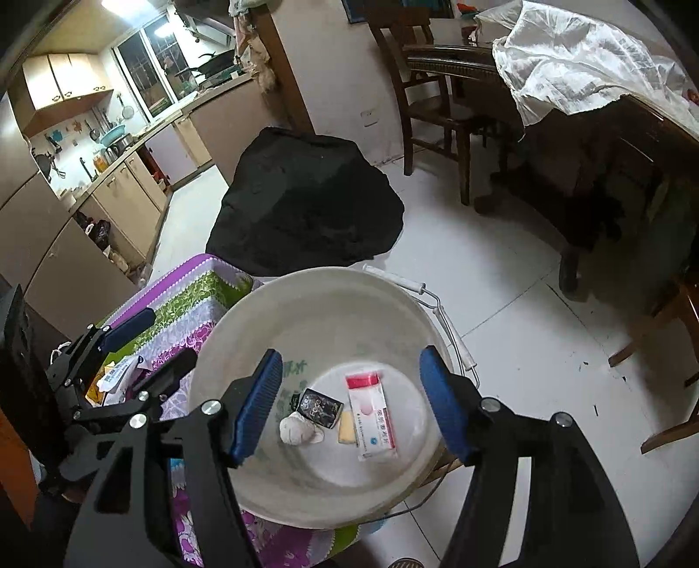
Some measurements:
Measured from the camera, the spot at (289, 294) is 28.7 cm away.
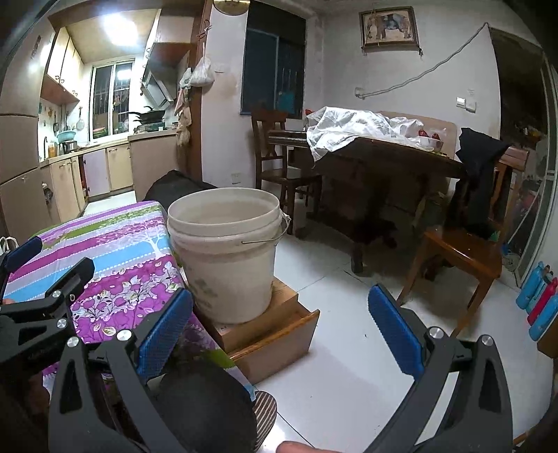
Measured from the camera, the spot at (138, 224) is 47.1 cm away.
